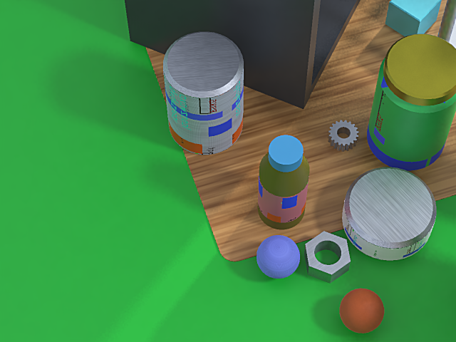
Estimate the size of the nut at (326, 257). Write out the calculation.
Physical size ≈ 4.3 cm
Opposite edges: (318, 279), (335, 235)
Size in the image = √((335 − 318)² + (279 − 235)²) = 47 px
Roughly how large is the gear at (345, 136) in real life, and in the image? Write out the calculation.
Physical size ≈ 2.9 cm
Opposite edges: (328, 136), (358, 136)
Size in the image = 358 − 328 = 30 px
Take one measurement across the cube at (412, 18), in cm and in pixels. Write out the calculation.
Physical size ≈ 5.2 cm
Opposite edges: (386, 18), (436, 18)
Size in the image = 436 − 386 = 50 px
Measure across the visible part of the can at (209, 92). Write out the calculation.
Physical size ≈ 7.2 cm
Opposite edges: (165, 92), (243, 92)
Size in the image = 243 − 165 = 78 px
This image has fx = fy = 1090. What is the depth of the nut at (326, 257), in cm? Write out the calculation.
Depth = focal length × physical size / size in the image = 1090 × 4.3 / 47 = 99.7 cm
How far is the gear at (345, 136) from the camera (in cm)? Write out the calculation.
Depth = focal length × physical size / size in the image = 1090 × 2.9 / 30 = 105.4 cm
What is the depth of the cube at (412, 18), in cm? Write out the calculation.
Depth = focal length × physical size / size in the image = 1090 × 5.2 / 50 = 113.4 cm
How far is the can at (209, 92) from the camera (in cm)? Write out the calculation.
Depth = focal length × physical size / size in the image = 1090 × 7.2 / 78 = 100.6 cm
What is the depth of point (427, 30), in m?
1.150
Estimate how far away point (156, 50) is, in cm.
113.8
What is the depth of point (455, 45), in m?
1.123
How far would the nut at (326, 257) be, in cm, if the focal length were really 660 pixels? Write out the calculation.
Depth = focal length × physical size / size in the image = 660 × 4.3 / 47 = 60.4 cm
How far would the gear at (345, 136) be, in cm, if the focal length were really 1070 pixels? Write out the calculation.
Depth = focal length × physical size / size in the image = 1070 × 2.9 / 30 = 103.4 cm
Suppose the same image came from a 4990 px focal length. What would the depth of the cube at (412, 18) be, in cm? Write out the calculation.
Depth = focal length × physical size / size in the image = 4990 × 5.2 / 50 = 519.0 cm
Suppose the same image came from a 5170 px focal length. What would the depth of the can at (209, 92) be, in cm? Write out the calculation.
Depth = focal length × physical size / size in the image = 5170 × 7.2 / 78 = 477.2 cm
